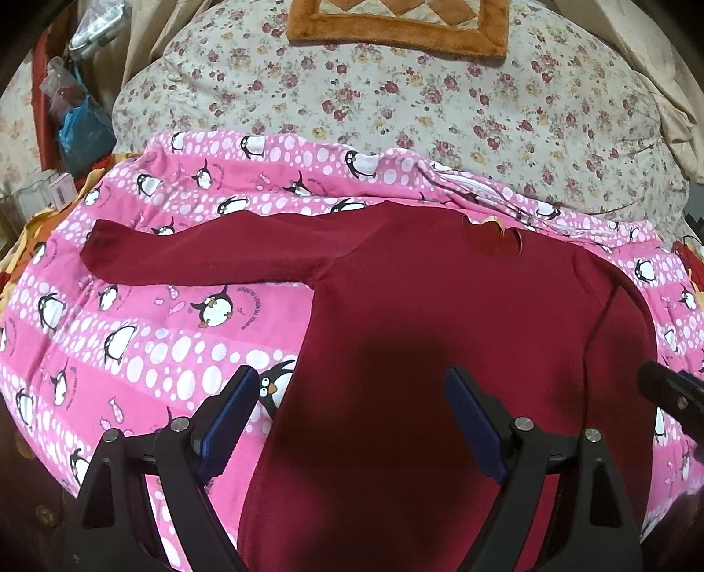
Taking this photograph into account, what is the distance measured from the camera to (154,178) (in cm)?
35.6

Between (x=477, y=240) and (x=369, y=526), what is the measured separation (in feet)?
1.05

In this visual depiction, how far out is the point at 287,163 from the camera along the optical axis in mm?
386

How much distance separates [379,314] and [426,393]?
0.240 ft

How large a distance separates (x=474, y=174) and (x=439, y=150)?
0.07 m

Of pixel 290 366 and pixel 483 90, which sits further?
pixel 483 90

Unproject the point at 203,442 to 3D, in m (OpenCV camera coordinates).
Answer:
(-0.044, 0.044, 0.063)

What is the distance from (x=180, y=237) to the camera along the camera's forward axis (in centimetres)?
30.2

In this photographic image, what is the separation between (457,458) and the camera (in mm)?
141

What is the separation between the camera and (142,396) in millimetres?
161

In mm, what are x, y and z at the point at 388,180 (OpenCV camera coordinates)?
(54, -170, 372)

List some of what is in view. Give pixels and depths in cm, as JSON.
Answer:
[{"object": "floral cream quilt", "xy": [396, 101], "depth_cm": 36.1}, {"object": "pink penguin-print blanket", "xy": [145, 352], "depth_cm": 18.6}]

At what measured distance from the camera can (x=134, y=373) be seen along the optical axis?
0.17 meters

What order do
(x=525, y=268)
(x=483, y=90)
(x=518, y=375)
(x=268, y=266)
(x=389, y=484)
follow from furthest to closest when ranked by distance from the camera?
1. (x=483, y=90)
2. (x=525, y=268)
3. (x=268, y=266)
4. (x=518, y=375)
5. (x=389, y=484)

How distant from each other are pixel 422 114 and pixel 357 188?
17.7cm

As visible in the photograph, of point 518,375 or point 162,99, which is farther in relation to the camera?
point 162,99

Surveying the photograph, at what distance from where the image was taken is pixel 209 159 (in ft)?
1.30

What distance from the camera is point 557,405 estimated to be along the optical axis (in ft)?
0.51
